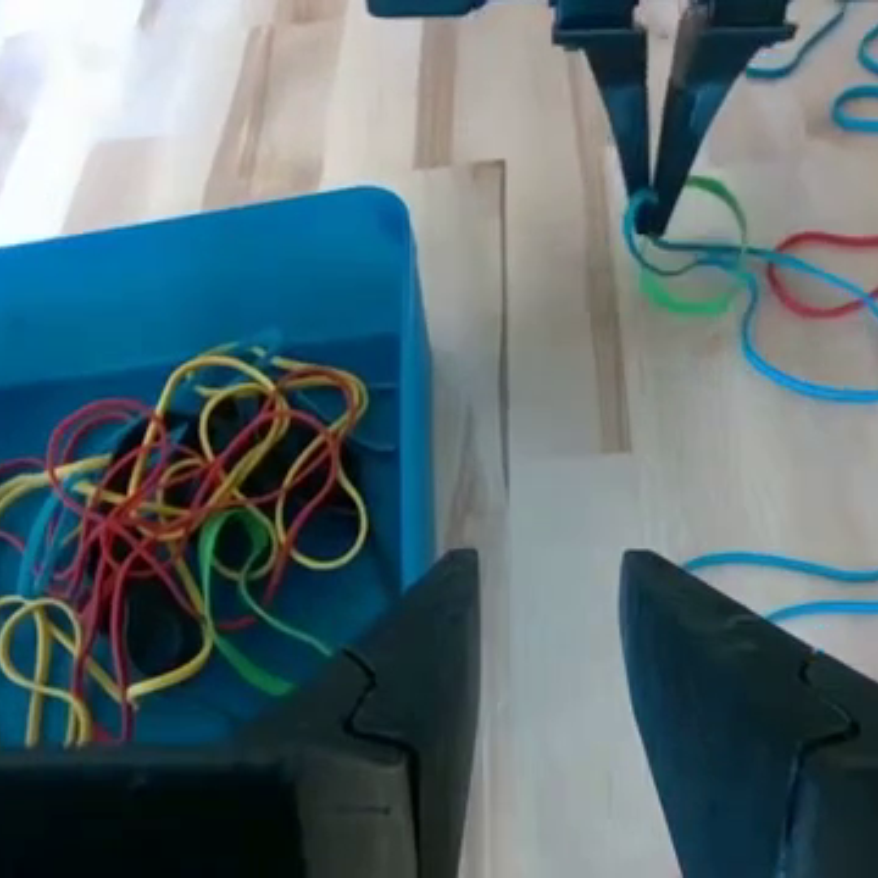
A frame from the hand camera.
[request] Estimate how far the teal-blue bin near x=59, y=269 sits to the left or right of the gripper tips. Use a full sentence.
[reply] For the fingers to line up with the teal-blue bin near x=59, y=269, the hand should shift 166 millimeters to the left.
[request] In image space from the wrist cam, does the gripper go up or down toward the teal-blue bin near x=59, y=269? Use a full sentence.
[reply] In the camera picture, the jaws need to travel toward the teal-blue bin near x=59, y=269 by going up.
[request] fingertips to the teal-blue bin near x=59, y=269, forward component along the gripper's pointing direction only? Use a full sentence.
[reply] Only counting the approach direction, the teal-blue bin near x=59, y=269 is forward of the fingertip plane by 197 millimeters.
